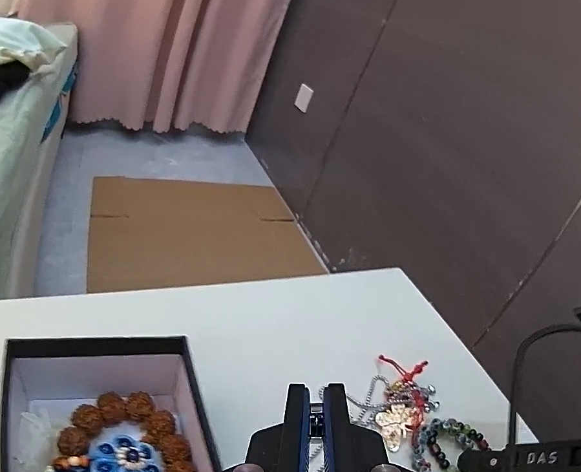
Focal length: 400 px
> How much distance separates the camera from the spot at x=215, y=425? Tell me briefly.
The depth is 228 mm.
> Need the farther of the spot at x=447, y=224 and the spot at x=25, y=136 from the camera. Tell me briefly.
the spot at x=447, y=224
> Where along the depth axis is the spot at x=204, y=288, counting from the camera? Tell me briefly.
Its depth is about 327 mm.
